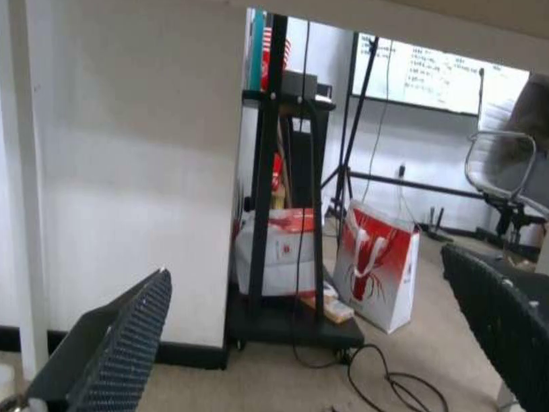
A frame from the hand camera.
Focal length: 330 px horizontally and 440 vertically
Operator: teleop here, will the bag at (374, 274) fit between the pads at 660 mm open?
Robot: yes
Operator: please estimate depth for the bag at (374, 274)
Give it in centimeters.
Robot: ~121.0 cm
